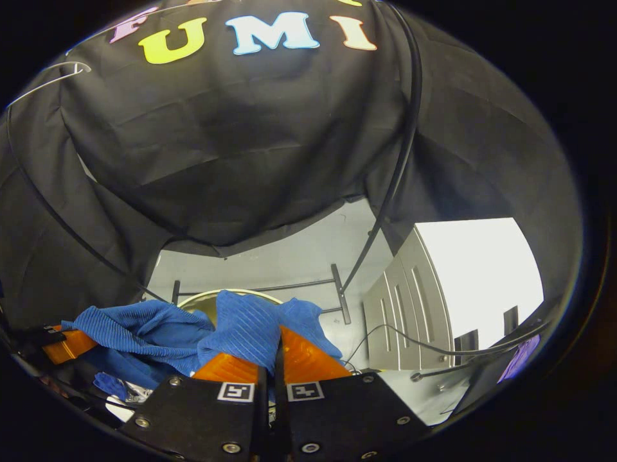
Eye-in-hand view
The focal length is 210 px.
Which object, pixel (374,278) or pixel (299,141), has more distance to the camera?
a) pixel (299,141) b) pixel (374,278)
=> b) pixel (374,278)
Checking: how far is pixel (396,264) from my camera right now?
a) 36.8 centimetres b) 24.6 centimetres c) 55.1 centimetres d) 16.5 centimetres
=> c) 55.1 centimetres
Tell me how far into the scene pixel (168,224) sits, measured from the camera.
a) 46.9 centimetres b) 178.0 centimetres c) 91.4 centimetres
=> c) 91.4 centimetres
